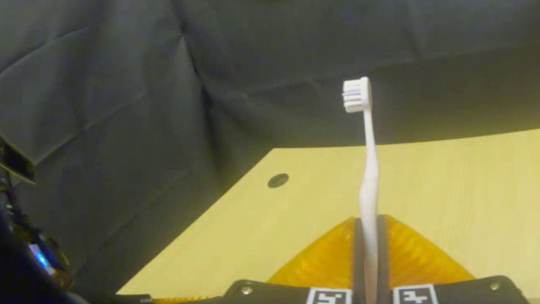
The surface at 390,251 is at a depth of 4.0 in.
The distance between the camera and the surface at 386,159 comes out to 19.9 in.
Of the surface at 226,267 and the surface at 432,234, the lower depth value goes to the surface at 432,234.
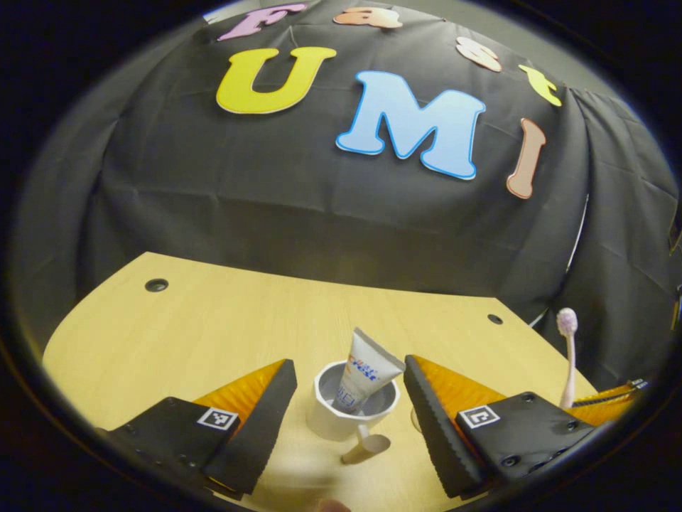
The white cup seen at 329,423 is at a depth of 8.1 in.
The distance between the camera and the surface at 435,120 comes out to 24.9 in.
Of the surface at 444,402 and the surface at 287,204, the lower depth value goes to the surface at 444,402.
